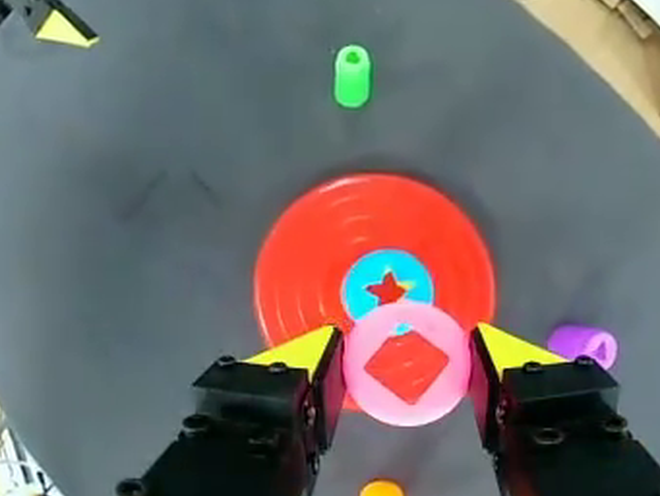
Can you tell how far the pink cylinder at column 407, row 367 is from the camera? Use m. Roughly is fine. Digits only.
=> 0.11
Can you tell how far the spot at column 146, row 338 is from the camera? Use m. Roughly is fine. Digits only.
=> 0.30
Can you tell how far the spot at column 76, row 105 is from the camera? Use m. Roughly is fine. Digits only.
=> 0.33
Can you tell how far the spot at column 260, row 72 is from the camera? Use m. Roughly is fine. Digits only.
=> 0.32
